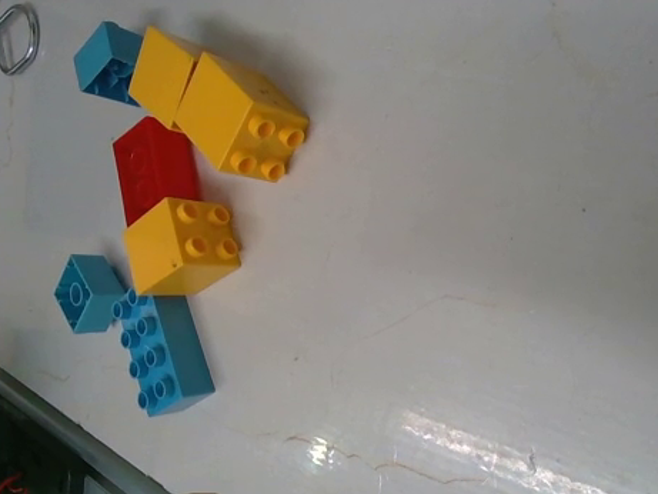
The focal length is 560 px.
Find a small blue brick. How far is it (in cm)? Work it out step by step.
Pixel: (104, 62)
Endpoints: (105, 97), (110, 21)
Apparent span = √((110 - 105)² + (97 - 21)²) = 76 px
Actual span ≈ 3.7 cm
Depth = focal length · actual span / apparent span = 560 · 3.7 / 76 = 27.3 cm
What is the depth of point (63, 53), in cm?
34.7
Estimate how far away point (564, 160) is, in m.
0.174
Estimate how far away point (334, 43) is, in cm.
22.3
